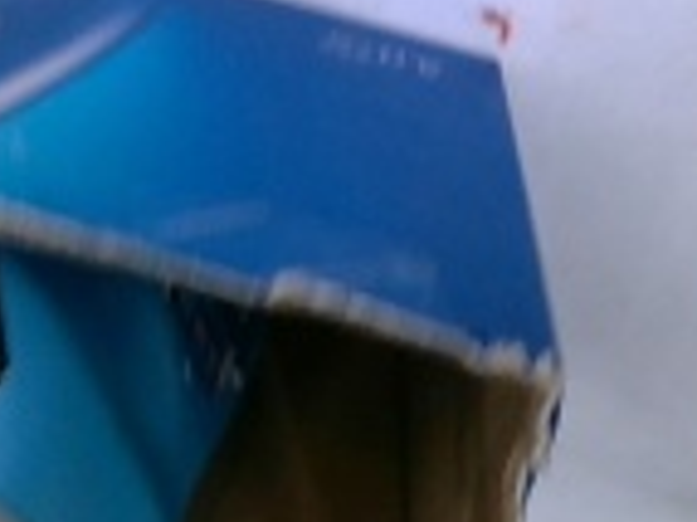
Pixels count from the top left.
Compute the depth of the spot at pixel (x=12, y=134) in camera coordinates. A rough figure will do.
approx. 7 inches
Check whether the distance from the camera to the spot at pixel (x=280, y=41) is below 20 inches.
yes
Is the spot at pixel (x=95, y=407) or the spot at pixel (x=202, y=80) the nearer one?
the spot at pixel (x=95, y=407)
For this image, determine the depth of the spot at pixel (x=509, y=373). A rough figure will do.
approx. 6 inches
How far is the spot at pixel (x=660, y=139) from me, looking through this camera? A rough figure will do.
approx. 12 inches
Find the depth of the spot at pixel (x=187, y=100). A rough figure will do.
approx. 8 inches
